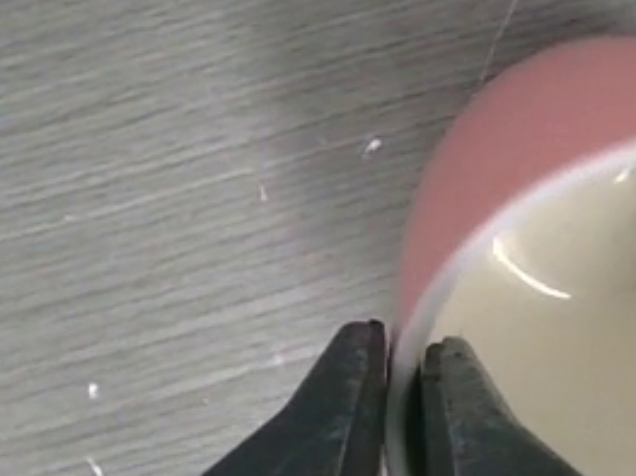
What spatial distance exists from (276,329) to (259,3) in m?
0.073

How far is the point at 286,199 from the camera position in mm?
233

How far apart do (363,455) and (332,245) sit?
139 mm

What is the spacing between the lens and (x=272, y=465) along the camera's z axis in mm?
94

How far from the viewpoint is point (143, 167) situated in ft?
0.765

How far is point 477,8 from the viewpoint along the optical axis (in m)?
0.218

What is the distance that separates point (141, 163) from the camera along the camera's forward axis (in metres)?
0.233

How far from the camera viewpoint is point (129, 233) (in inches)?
9.36

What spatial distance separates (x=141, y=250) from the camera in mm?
239

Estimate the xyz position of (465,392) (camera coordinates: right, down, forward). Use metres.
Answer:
(0.016, 0.017, 0.113)

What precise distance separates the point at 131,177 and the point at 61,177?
15 millimetres

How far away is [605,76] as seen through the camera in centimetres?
16.2

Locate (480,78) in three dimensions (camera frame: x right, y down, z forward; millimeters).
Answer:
(35, -34, 222)

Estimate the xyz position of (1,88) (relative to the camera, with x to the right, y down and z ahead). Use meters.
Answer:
(-0.067, -0.032, 0.230)

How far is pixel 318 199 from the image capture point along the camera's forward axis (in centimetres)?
23.3
